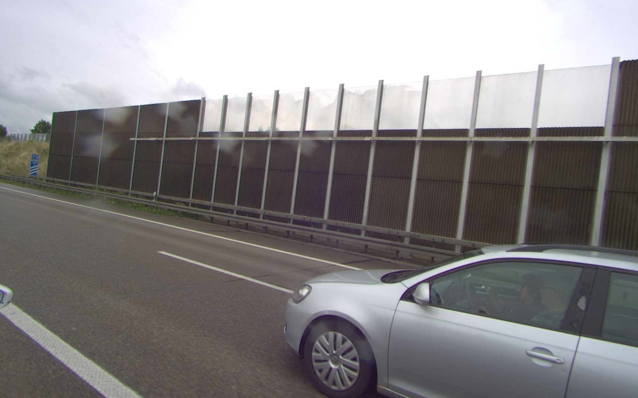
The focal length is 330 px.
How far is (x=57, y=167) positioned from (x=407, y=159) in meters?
33.2

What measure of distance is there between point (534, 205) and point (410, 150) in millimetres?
4865

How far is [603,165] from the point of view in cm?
1047

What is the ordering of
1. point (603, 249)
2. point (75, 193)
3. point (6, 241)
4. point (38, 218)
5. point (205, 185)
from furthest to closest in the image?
point (75, 193) > point (205, 185) > point (38, 218) > point (603, 249) > point (6, 241)

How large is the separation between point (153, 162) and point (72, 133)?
13.1 m

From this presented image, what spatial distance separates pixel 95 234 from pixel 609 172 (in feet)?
51.6

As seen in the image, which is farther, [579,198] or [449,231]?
[449,231]

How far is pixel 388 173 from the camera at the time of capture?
14.2 metres

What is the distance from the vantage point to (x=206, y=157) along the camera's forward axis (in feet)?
66.2

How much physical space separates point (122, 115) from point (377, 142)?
21423 millimetres

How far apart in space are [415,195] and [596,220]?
5847 mm

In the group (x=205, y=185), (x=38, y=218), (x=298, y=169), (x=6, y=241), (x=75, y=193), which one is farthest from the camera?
(x=75, y=193)

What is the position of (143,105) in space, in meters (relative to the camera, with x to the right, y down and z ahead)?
(-12.96, -7.20, 24.01)

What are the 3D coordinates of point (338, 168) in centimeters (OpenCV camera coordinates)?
(85, -175, 1536)

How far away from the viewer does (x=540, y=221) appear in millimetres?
11228

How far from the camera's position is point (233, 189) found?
18.9 meters

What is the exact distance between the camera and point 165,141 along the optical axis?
22386 millimetres

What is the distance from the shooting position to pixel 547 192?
1121 cm

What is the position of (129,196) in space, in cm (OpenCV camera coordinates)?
(-1299, -78, 2234)

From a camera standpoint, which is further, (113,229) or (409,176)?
(409,176)

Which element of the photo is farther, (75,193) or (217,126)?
(75,193)

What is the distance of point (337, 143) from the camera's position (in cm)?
1552

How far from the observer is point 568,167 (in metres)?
10.9
